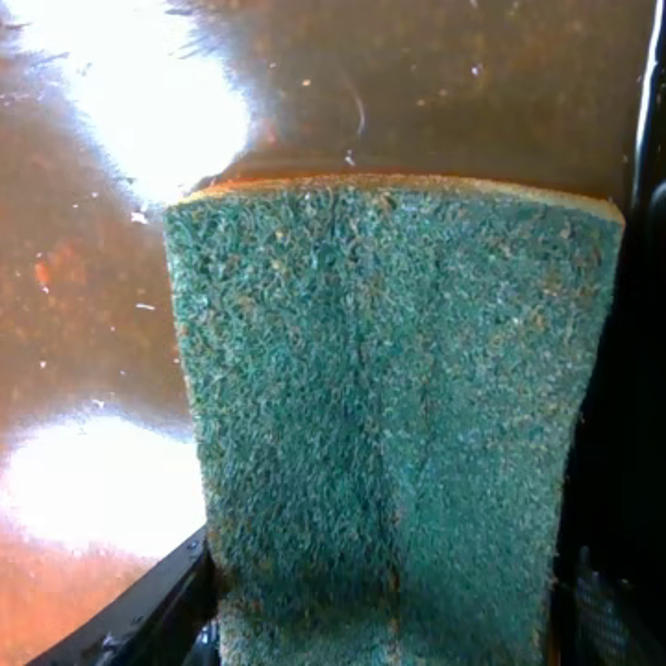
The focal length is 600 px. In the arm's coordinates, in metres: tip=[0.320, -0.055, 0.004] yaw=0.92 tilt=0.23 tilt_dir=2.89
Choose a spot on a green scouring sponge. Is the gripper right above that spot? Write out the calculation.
Green scouring sponge: pixel (391, 407)
Going straight down, the gripper lands at: (396, 547)
Gap right in the image: about -0.001 m
Gap up in the image: about 0.027 m
Image right, in the arm's axes = (cos(yaw), sin(yaw)) = (cos(0.92), sin(0.92)) = (0.606, 0.796)
Image up, in the arm's axes = (-sin(yaw), cos(yaw)) = (-0.796, 0.606)
Move = gap right * image right + gap up * image up = -0.001 * (0.606, 0.796) + 0.027 * (-0.796, 0.606) = (-0.022, 0.016) m
Goal = tip + move = (0.320, -0.055) + (-0.022, 0.016) = (0.298, -0.039) m
Length of the move = sqrt((-0.022)^2 + 0.016^2) = 0.027 m
Lined up (within 0.02 m)? 0.027 >= 0.02, so no
